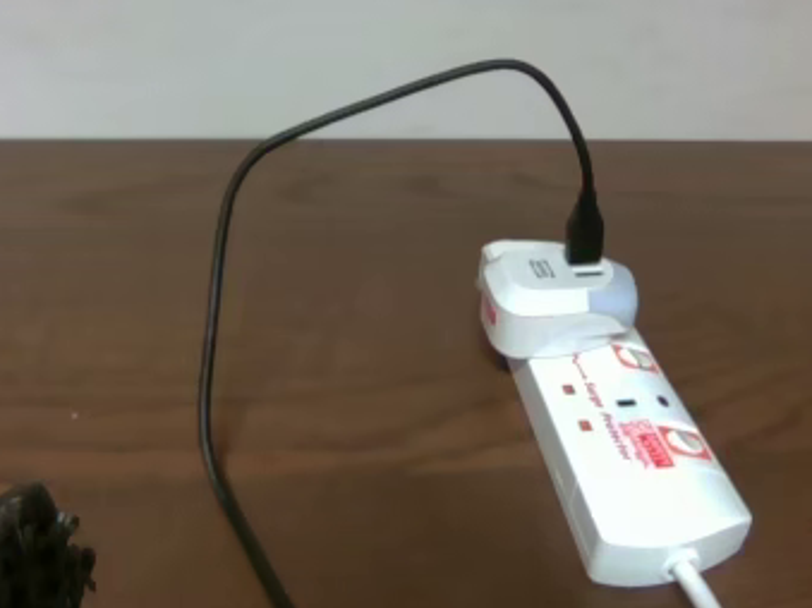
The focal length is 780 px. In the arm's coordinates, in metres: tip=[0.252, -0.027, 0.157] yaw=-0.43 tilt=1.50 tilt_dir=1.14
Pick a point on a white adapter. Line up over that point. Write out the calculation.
White adapter: pixel (537, 288)
Where the gripper would land: below the image
Gap right in the image ~ 0.052 m
Gap up in the image ~ 0.234 m
Image right, in the arm's axes = (cos(yaw), sin(yaw)) = (cos(-0.43), sin(-0.43)) = (0.909, -0.417)
Image up, in the arm's axes = (-sin(yaw), cos(yaw)) = (0.417, 0.909)
Move = gap right * image right + gap up * image up = 0.052 * (0.909, -0.417) + 0.234 * (0.417, 0.909) = (0.145, 0.191) m
New position = tip + move = (0.252, -0.027) + (0.145, 0.191) = (0.397, 0.164) m
Length of the move = sqrt(0.145**2 + 0.191**2) = 0.240 m
Lined up already (within 0.02 m)? 0.240 >= 0.02, so no
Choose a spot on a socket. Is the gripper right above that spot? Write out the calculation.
Socket: pixel (619, 439)
Where the gripper would land: below the image
Gap right in the image ~ 0.081 m
Gap up in the image ~ 0.170 m
Image right, in the arm's axes = (cos(yaw), sin(yaw)) = (cos(-0.43), sin(-0.43)) = (0.909, -0.417)
Image up, in the arm's axes = (-sin(yaw), cos(yaw)) = (0.417, 0.909)
Move = gap right * image right + gap up * image up = 0.081 * (0.909, -0.417) + 0.170 * (0.417, 0.909) = (0.145, 0.121) m
New position = tip + move = (0.252, -0.027) + (0.145, 0.121) = (0.397, 0.094) m
Length of the move = sqrt(0.145**2 + 0.121**2) = 0.189 m
Lined up (within 0.02 m)? 0.189 >= 0.02, so no
